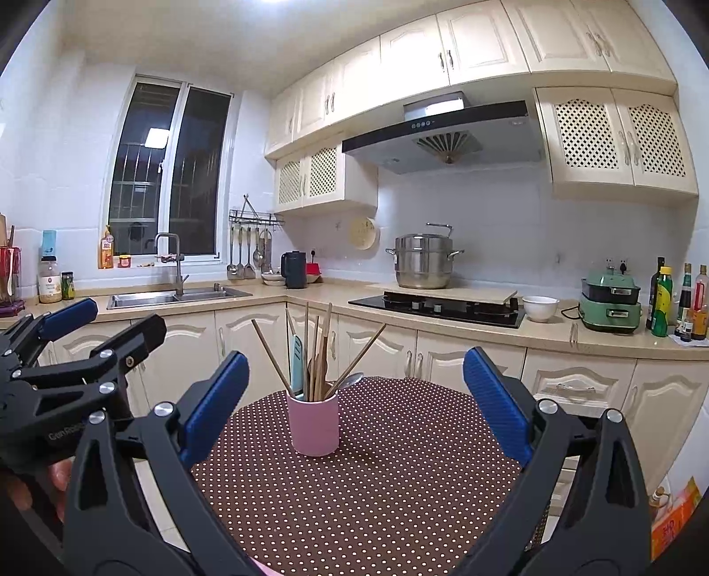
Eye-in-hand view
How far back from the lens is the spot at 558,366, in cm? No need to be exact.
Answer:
About 63 centimetres
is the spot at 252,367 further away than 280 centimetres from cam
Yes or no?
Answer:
No
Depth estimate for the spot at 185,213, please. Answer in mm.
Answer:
About 1549 millimetres
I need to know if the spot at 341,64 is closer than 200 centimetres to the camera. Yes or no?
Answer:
Yes
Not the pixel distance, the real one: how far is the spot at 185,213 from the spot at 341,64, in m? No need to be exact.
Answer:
About 1.39 metres
